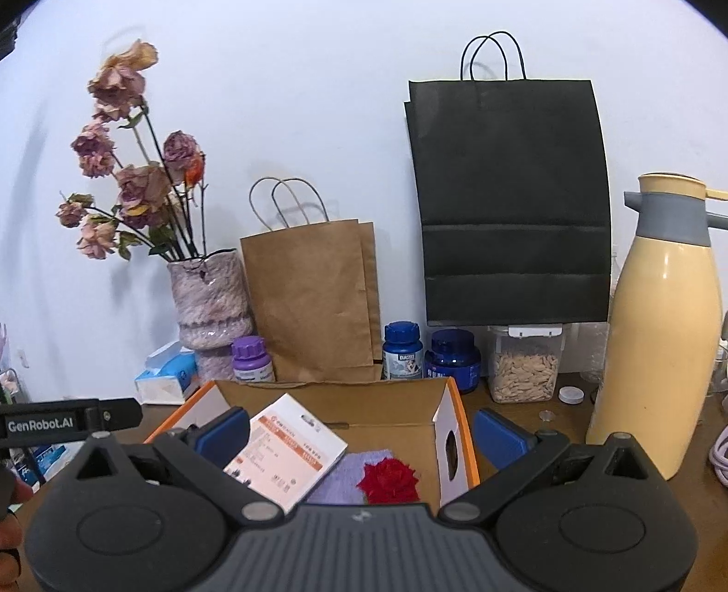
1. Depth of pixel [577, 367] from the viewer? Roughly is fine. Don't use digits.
twenty inches
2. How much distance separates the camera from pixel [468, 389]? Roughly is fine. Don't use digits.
nineteen inches
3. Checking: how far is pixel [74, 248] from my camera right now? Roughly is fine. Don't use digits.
twenty-eight inches
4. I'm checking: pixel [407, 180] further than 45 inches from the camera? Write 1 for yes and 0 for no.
0
